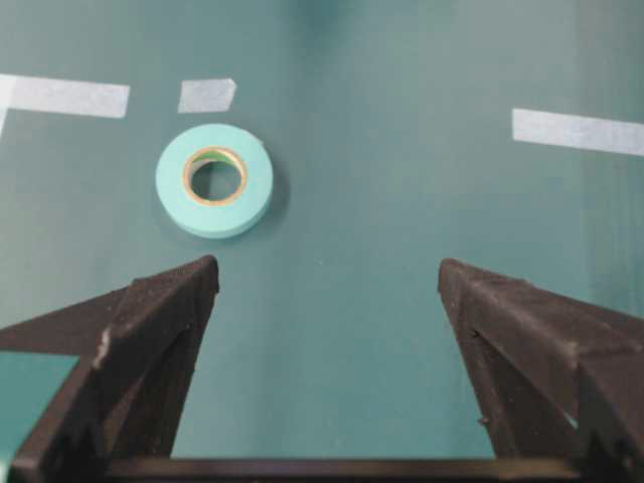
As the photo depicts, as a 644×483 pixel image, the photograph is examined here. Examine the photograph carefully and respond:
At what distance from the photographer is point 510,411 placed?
0.122 meters

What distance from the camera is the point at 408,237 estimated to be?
31.0 centimetres

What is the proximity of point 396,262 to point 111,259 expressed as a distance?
132 mm

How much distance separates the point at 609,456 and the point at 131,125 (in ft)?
0.929

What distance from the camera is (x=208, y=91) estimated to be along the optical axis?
327mm

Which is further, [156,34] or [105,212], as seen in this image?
[156,34]

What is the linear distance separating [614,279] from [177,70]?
236 millimetres

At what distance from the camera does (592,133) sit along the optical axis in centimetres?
33.1

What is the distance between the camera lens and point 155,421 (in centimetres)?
12.0

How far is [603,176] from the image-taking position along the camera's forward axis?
0.324 m

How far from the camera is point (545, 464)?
11.3cm

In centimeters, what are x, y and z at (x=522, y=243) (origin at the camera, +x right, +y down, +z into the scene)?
(9.8, -0.4, 31.2)

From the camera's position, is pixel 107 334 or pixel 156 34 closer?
pixel 107 334

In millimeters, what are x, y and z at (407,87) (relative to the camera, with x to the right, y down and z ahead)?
(45, -83, 333)

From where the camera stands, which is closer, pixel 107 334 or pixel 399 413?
pixel 107 334

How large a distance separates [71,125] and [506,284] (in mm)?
256

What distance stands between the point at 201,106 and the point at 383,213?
0.344ft

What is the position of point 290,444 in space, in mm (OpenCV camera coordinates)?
(-12, 83, 282)

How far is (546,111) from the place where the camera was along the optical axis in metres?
0.333

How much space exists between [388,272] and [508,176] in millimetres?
78

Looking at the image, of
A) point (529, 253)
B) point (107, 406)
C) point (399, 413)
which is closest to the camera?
point (107, 406)

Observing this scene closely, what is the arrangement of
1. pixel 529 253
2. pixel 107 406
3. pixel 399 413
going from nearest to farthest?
1. pixel 107 406
2. pixel 399 413
3. pixel 529 253

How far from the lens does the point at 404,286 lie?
0.996 ft
